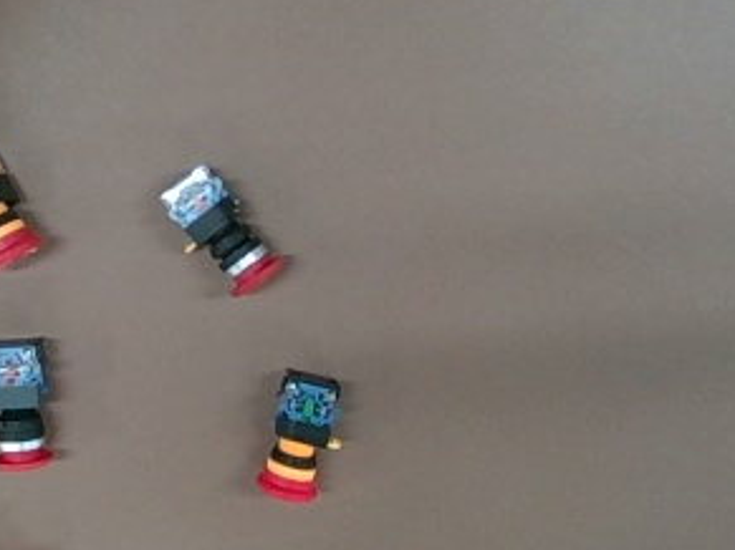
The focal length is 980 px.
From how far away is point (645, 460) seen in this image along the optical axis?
65.1 centimetres

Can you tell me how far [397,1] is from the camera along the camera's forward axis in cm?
59.0

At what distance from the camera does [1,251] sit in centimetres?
54.9

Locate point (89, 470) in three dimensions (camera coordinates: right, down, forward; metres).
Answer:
(-0.176, 0.125, 0.606)

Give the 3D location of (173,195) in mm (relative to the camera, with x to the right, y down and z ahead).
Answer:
(-113, -46, 559)

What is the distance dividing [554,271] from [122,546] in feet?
1.061

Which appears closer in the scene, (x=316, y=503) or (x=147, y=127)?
(x=147, y=127)

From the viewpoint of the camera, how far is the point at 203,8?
1.887 ft

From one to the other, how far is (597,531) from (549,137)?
0.832 ft

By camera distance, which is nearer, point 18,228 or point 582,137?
point 18,228

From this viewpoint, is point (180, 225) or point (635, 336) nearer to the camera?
point (180, 225)

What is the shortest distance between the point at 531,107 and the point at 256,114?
0.166 meters

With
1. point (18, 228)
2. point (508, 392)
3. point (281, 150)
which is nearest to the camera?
point (18, 228)

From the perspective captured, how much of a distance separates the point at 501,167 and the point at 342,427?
18.9 centimetres

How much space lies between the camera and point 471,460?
637 mm

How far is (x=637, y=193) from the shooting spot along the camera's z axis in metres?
0.625

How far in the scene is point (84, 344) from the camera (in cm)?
59.4

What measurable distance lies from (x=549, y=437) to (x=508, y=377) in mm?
48

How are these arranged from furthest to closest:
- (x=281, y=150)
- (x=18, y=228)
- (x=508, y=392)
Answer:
(x=508, y=392) > (x=281, y=150) > (x=18, y=228)

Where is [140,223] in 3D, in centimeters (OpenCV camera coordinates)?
(-14.0, -3.2, 58.8)

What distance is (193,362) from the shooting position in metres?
0.604

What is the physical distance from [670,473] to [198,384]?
305 mm

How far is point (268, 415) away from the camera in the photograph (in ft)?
2.019
